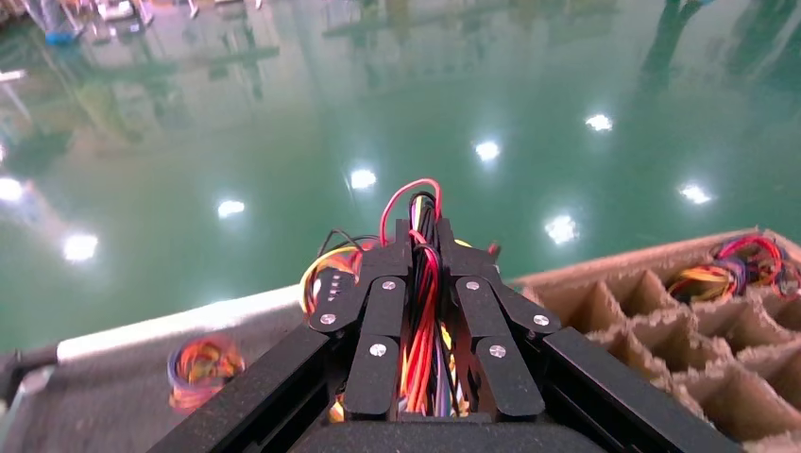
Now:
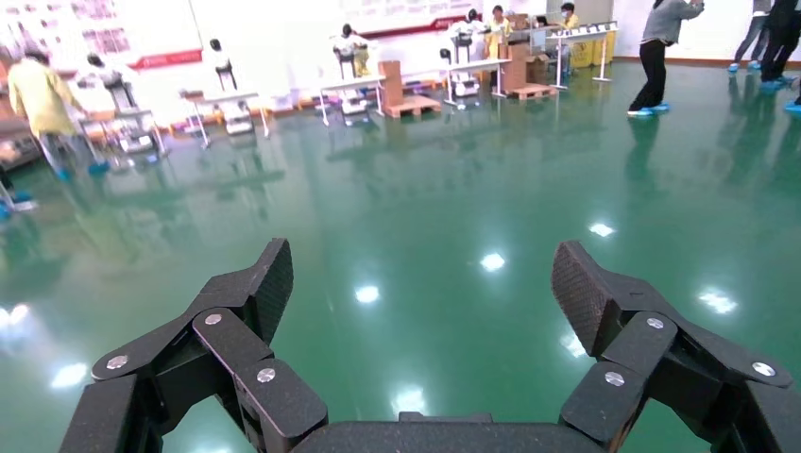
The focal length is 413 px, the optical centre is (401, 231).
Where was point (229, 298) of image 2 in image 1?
on the gripper
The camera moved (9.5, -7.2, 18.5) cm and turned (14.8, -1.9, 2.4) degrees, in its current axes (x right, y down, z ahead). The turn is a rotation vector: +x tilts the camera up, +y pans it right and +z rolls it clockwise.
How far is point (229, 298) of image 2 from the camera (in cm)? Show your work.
Same point in image 1: it moves with the camera, so can't triangulate
Depth by eye: about 11.5 cm
